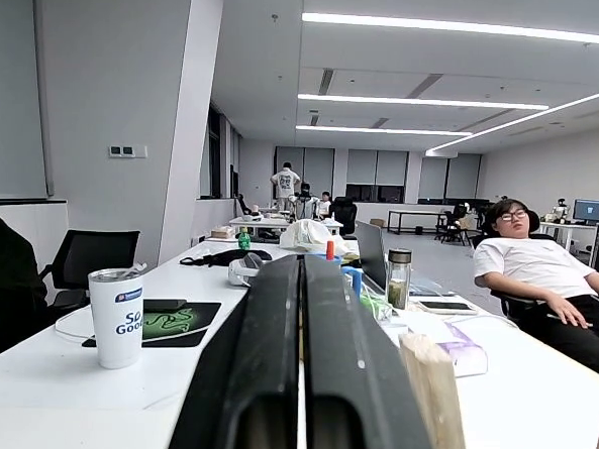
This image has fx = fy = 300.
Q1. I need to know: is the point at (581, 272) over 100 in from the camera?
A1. no

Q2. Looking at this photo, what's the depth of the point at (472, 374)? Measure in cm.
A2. About 55.4 cm.

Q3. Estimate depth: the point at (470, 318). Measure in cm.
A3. Its depth is about 82.6 cm.

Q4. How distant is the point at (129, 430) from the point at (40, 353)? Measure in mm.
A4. Around 325 mm.

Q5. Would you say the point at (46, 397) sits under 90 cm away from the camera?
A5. yes

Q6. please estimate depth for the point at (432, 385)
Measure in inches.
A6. I'd say 6.4 in.

